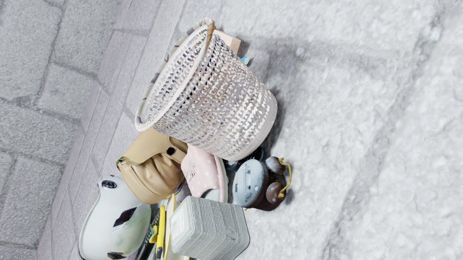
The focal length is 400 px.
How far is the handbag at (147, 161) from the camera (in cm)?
91.7
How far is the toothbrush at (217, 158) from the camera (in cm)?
85.6
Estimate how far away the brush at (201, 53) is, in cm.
102.1
